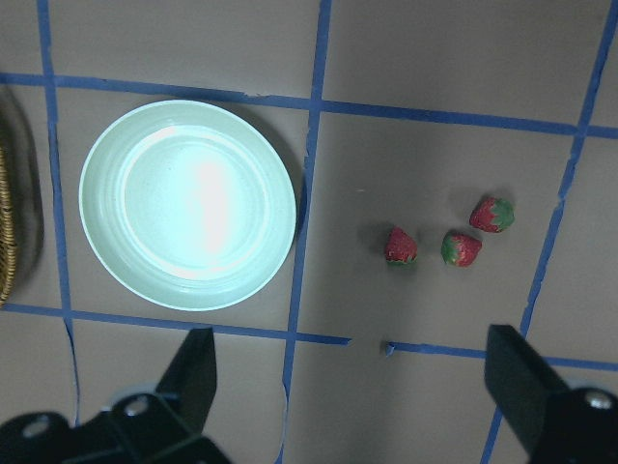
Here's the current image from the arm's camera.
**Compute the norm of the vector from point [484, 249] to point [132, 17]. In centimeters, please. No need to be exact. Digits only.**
38

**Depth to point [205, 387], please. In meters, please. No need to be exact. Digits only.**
0.13

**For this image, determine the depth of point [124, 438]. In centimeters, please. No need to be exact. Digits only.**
9

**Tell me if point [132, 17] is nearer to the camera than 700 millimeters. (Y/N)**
Y

